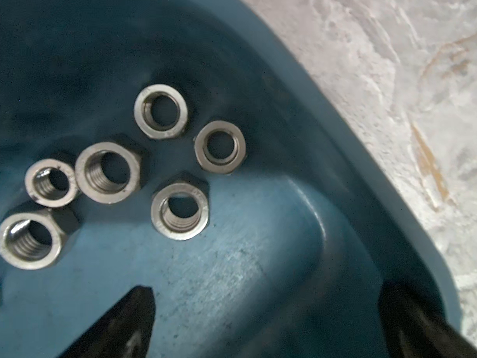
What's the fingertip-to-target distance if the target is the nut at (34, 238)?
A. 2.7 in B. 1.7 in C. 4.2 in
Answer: C. 4.2 in
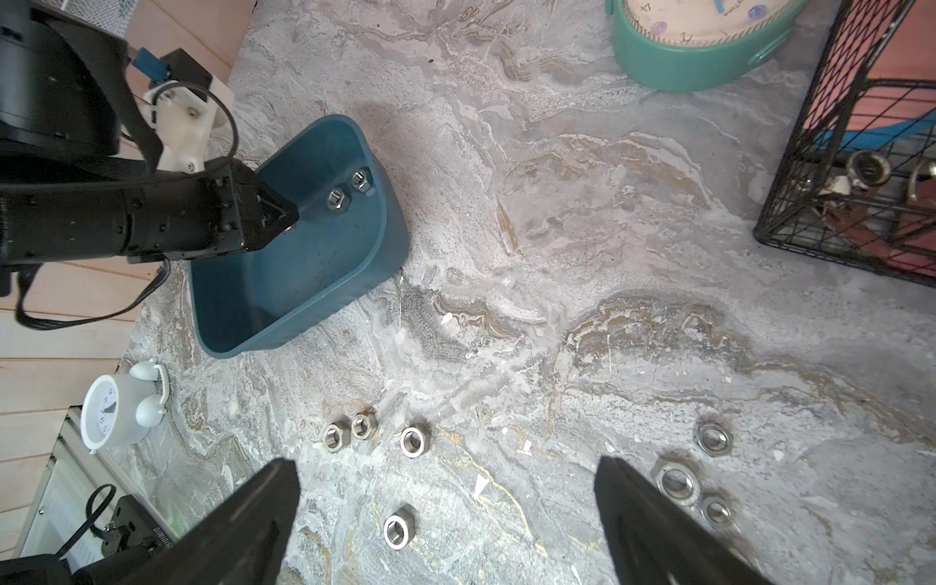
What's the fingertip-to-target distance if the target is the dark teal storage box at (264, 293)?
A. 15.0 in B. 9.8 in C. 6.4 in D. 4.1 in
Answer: A. 15.0 in
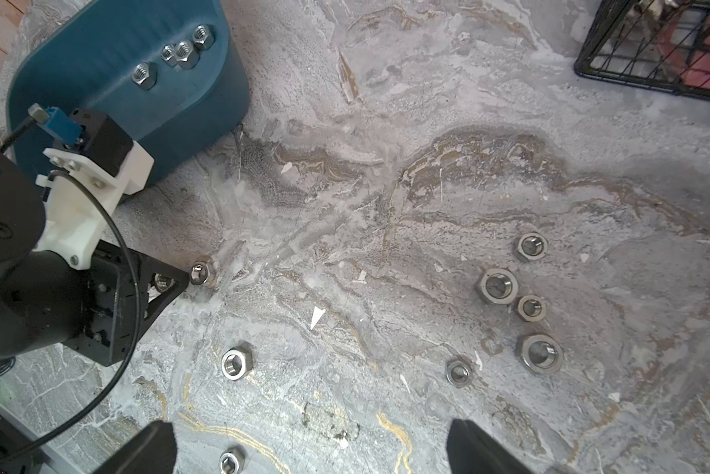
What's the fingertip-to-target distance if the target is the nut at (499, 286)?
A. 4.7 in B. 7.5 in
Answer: B. 7.5 in
